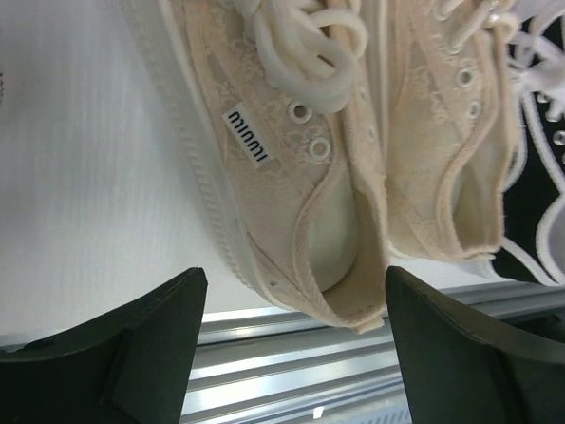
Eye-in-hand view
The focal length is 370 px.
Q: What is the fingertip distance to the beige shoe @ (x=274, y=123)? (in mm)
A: Roughly 61 mm
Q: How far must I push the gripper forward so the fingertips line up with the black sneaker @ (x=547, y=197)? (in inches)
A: Roughly 3.9 in
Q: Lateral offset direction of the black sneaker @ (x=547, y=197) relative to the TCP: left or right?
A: Right
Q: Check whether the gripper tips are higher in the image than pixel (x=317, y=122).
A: No
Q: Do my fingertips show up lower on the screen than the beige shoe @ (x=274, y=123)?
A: Yes
